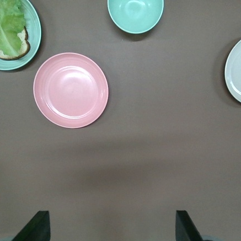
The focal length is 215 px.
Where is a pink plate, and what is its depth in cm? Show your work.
Location: (70, 90)
Opposite edges: (43, 63), (98, 117)
Apparent size = √((98 − 43)² + (117 − 63)²) = 77 px
Physical size ≈ 20.1 cm
Depth = focal length × physical size / apparent size = 215 × 20.1 / 77 = 56.1 cm
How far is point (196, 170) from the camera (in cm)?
65.3
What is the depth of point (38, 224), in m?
0.132
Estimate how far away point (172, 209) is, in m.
0.676
